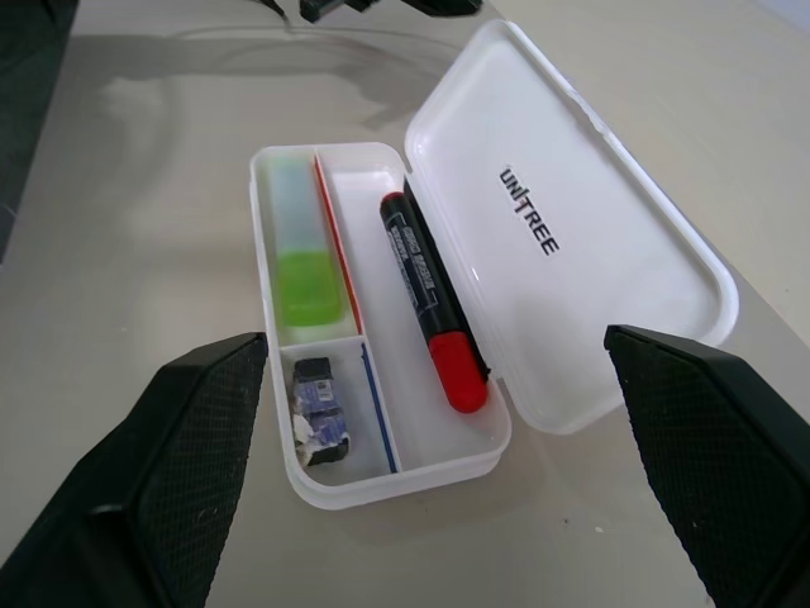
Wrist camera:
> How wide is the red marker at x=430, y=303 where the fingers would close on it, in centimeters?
1.9 cm
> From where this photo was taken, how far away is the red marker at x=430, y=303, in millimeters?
225 mm
